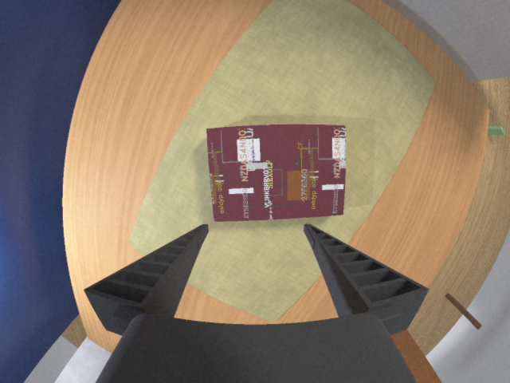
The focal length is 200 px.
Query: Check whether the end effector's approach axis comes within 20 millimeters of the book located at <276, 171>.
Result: No
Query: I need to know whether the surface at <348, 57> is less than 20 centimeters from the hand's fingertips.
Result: No
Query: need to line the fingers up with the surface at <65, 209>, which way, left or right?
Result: Left
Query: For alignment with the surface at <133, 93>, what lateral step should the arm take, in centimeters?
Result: 19.2 centimeters to the left
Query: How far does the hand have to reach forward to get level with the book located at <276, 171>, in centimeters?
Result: Approximately 10.4 centimeters
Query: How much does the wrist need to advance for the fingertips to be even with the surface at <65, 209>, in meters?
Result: Approximately 0.132 meters
